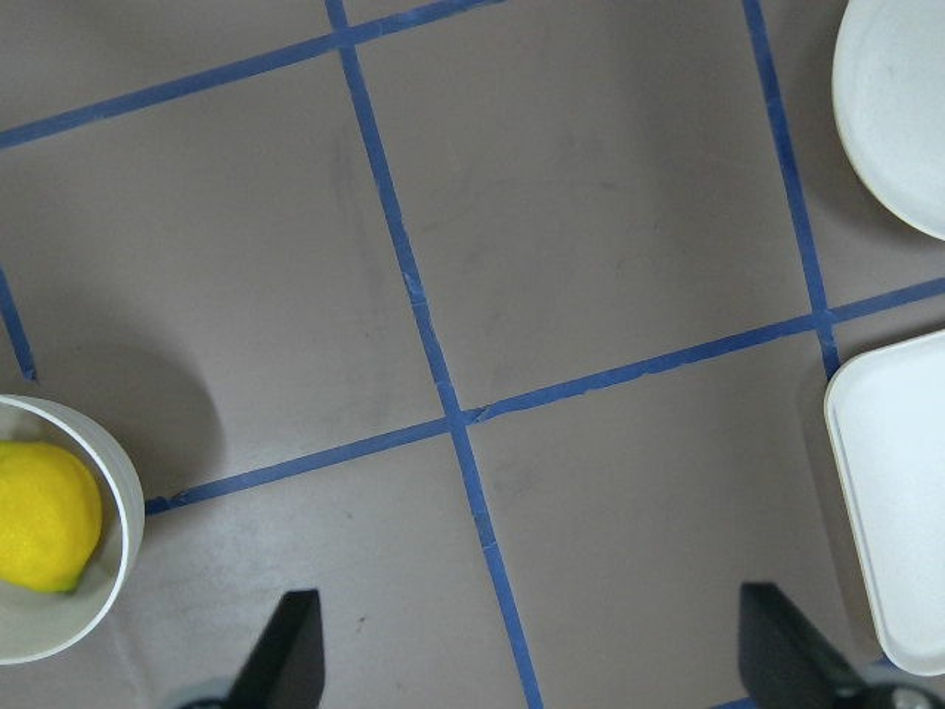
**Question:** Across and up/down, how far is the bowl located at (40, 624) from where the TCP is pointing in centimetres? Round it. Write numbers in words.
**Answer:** left twenty-seven centimetres, then down twelve centimetres

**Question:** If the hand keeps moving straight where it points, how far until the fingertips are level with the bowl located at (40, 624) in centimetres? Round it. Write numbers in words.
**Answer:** twenty-two centimetres

